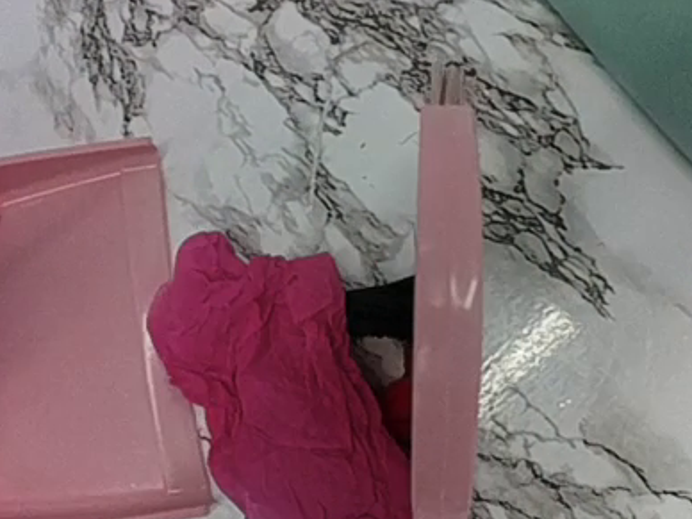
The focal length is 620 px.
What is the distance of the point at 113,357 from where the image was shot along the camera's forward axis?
223 mm

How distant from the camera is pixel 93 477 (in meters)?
0.210

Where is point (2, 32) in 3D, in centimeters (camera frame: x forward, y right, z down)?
(27.7, -18.2, -12.0)

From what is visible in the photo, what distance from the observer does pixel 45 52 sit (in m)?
0.268

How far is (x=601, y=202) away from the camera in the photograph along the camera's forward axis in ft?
0.711

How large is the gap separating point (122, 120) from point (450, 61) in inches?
5.54

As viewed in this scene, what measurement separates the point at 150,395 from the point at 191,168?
9.0 centimetres

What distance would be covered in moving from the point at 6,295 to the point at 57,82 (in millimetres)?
103

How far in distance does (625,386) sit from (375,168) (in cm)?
12.3

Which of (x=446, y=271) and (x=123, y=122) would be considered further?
(x=123, y=122)

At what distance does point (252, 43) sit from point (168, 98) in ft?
0.139

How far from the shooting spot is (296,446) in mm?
189

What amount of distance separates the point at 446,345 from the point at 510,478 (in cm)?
14.1

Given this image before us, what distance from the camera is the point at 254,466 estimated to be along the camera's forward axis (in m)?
0.190

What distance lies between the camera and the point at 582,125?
0.736 feet

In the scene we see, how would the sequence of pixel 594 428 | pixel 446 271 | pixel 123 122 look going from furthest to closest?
pixel 123 122 → pixel 594 428 → pixel 446 271

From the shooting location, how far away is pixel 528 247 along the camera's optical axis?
0.217 m

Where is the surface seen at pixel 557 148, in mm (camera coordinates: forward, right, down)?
(224, 80, -43)

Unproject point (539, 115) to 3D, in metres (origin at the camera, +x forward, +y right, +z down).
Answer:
(0.227, 0.075, -0.057)

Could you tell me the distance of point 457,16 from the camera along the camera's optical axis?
24.1cm

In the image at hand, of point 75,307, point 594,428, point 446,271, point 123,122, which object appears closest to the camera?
point 446,271

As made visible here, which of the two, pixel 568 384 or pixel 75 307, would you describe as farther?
pixel 75 307
